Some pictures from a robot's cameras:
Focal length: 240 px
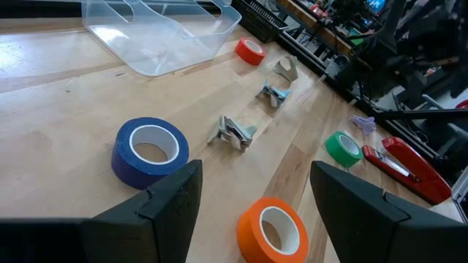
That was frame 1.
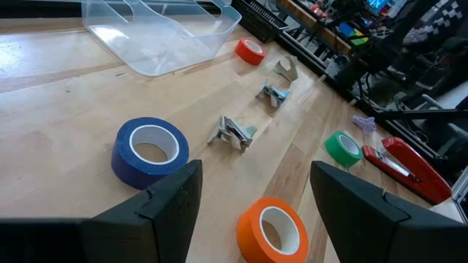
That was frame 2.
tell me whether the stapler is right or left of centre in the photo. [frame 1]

right

